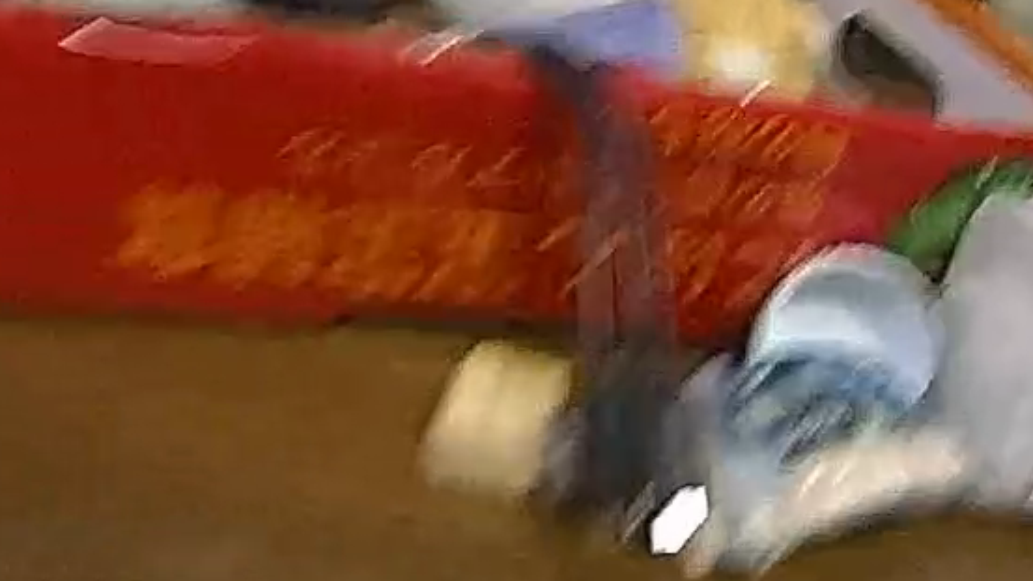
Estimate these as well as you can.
From the camera's view, does the yellow block near (494, 419) sit to the right or to the left of the red cardboard box near (232, 223)?

right

Is the yellow block near (494, 419) over 5 centimeters wide?

No

In the image, to move the red cardboard box near (232, 223) to the yellow block near (494, 419), is the direction down or up?

down

